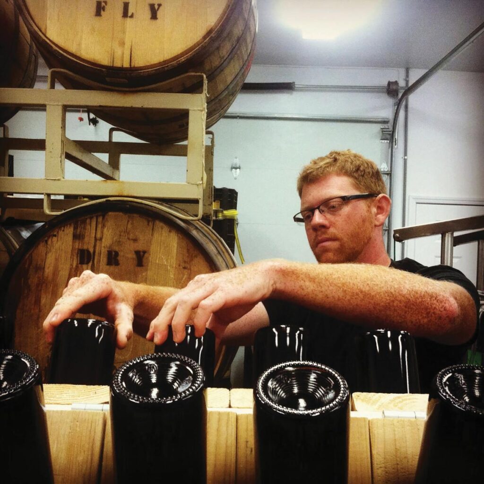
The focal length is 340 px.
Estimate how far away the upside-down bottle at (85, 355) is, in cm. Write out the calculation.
Endpoints: (51, 350), (115, 350)
Real size: about 11.1 cm
Apparent size = 115 - 51 = 64 px
Distance = focal length * real size / apparent size = 340 * 11.1 / 64 = 59.0 cm
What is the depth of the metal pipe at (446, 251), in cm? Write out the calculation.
Endpoints: (447, 232), (446, 265)
Real size: about 18.0 cm
Apparent size = sqrt((447 - 446)^2 + (265 - 232)^2) = 33 px
Distance = focal length * real size / apparent size = 340 * 18.0 / 33 = 185.5 cm
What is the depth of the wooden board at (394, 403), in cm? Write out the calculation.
Endpoints: (351, 402), (428, 402)
Real size: about 11.5 cm
Apparent size = 428 - 351 = 77 px
Distance = focal length * real size / apparent size = 340 * 11.5 / 77 = 50.8 cm
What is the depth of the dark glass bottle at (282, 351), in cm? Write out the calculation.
Endpoints: (303, 328), (254, 382)
Real size: about 11.7 cm
Apparent size = sqrt((303 - 254)^2 + (382 - 328)^2) = 73 px
Distance = focal length * real size / apparent size = 340 * 11.7 / 73 = 54.5 cm
